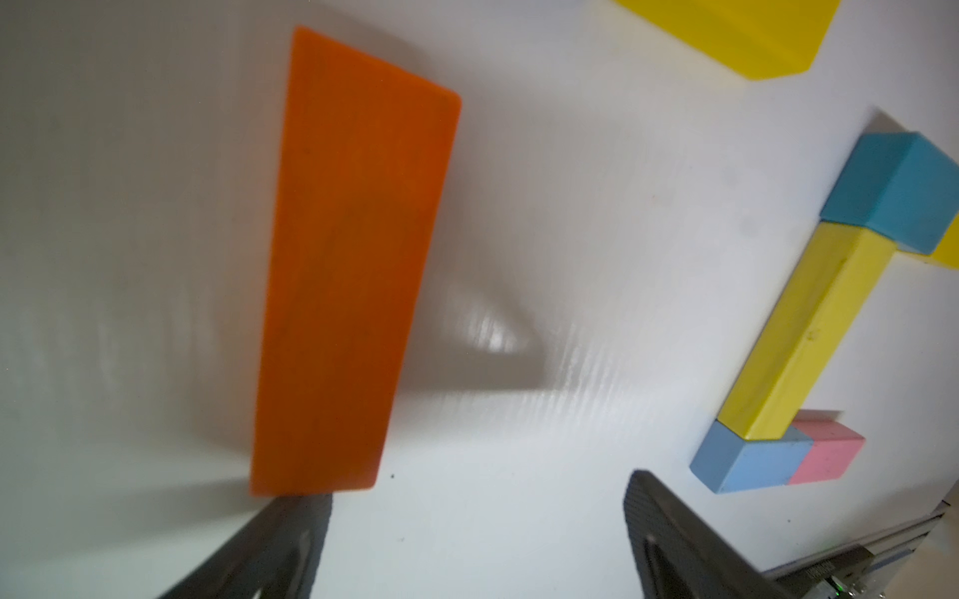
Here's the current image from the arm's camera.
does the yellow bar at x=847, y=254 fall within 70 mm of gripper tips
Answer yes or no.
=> no
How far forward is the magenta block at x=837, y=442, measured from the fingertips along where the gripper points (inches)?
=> around 2.6 in
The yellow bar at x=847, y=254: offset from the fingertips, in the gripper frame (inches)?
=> 5.4 in to the right / 1.8 in up / 2.2 in forward
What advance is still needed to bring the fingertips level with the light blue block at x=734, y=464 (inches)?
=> around 1.6 in
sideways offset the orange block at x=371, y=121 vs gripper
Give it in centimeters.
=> 1.9 cm to the left
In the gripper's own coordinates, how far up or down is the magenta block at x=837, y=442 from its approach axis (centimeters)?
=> 5.7 cm down
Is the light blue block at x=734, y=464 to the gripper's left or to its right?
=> right
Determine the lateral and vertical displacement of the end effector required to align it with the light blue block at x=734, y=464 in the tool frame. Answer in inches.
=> 4.5 in to the right / 1.6 in down
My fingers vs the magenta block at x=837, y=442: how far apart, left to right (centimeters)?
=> 19.2 cm to the right
